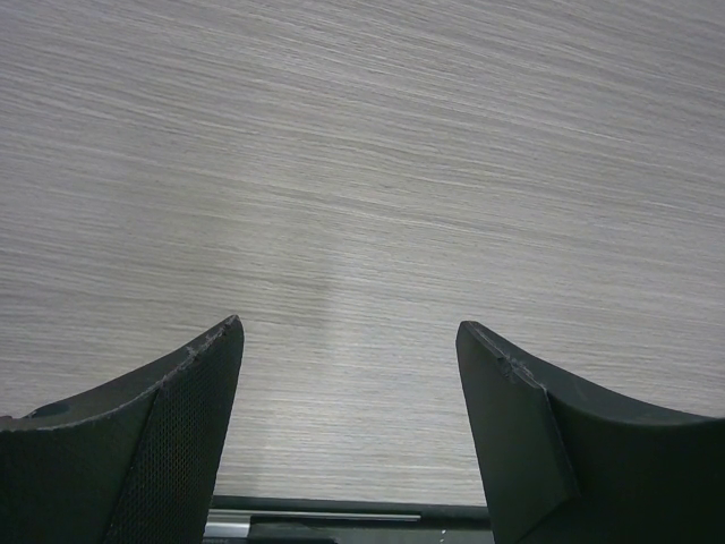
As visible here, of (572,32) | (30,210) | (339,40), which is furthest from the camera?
(572,32)

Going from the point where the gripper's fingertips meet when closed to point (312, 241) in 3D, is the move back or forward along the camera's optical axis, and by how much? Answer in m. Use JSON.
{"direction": "forward", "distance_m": 0.189}

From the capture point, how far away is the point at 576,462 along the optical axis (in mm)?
71

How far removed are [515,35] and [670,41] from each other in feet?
0.527

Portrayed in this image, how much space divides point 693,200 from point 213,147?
0.432 metres

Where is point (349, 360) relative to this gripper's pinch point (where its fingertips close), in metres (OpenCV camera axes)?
(-0.007, 0.048, 0.194)

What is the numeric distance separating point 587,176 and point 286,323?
0.290 metres

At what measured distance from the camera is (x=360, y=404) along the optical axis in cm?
34.4

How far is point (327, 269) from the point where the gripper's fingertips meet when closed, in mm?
194

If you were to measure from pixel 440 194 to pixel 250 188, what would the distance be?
0.149 meters

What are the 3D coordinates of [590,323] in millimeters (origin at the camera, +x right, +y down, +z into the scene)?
(200, 43, 390)

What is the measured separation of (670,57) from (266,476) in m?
0.511

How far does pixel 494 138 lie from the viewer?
37.2 cm

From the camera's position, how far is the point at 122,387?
0.088 m

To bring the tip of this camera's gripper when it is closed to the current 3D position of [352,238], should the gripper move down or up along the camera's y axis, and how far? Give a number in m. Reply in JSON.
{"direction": "up", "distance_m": 0.046}

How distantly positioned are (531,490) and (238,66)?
1.101 ft

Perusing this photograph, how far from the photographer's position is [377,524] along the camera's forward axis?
1.138 feet

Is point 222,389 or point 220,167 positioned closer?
point 222,389

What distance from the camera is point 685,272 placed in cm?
41.2

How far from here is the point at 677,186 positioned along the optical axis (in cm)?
41.2

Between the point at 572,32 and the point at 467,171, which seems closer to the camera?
the point at 467,171

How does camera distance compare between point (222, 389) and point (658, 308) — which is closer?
point (222, 389)

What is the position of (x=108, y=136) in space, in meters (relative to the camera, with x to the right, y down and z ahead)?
(-0.179, -0.096, 0.308)

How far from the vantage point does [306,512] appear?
33.5 cm

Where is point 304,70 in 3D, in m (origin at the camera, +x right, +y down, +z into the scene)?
(-0.045, -0.156, 0.339)

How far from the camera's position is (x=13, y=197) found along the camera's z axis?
295 millimetres

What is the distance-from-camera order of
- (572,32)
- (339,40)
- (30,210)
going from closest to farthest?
(30,210)
(339,40)
(572,32)
